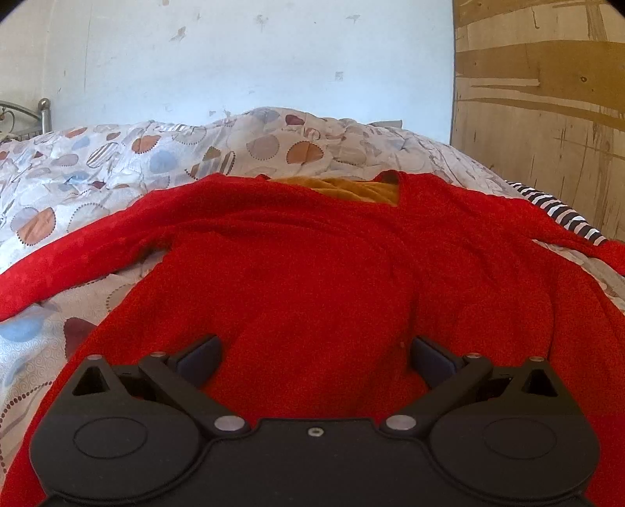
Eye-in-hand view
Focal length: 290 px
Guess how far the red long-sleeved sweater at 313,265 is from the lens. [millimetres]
197
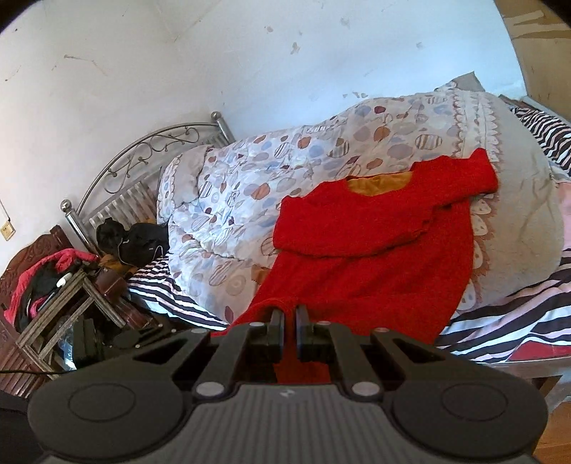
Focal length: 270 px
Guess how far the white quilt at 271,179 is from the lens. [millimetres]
931
